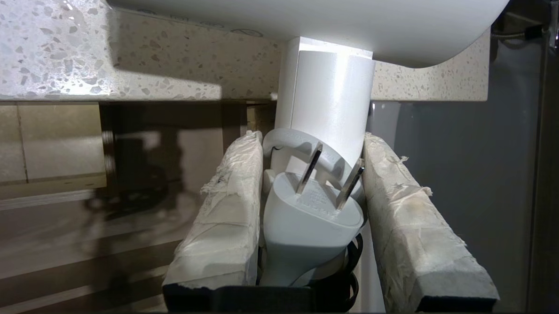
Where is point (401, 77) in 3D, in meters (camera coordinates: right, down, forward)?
(0.107, -0.070, 0.264)

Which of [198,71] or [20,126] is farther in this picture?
[20,126]

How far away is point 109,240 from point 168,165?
203 millimetres

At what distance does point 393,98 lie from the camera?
0.263 m

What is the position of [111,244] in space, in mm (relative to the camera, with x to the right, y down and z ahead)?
(-369, 193, 669)

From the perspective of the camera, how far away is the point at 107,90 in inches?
6.14

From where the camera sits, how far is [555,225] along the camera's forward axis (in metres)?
0.958

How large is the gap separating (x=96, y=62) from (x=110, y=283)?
56.3 cm

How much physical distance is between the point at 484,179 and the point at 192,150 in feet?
2.699

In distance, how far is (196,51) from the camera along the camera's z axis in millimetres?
178

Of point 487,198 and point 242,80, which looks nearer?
point 242,80

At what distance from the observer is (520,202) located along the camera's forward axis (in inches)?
38.08

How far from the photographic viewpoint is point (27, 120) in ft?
2.560

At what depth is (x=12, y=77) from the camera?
136 mm

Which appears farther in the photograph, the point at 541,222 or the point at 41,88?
the point at 541,222

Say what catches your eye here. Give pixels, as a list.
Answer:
- white plug [308, 215]
- white hair dryer [332, 93]

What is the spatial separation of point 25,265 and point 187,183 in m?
0.342

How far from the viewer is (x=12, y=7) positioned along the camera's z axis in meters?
0.134
